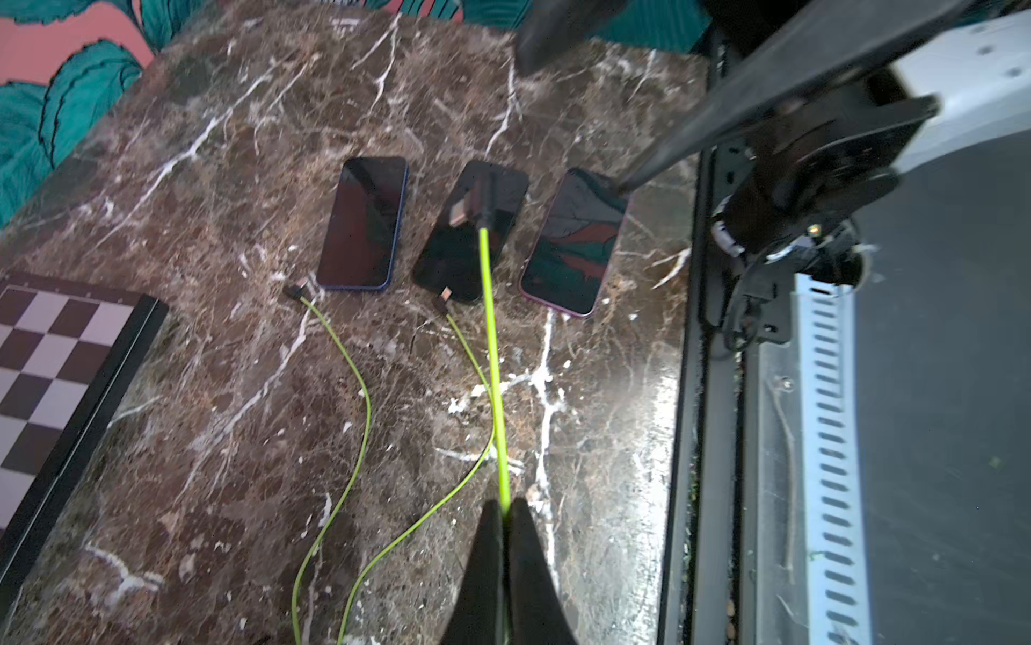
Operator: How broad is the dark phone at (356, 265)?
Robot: 73mm
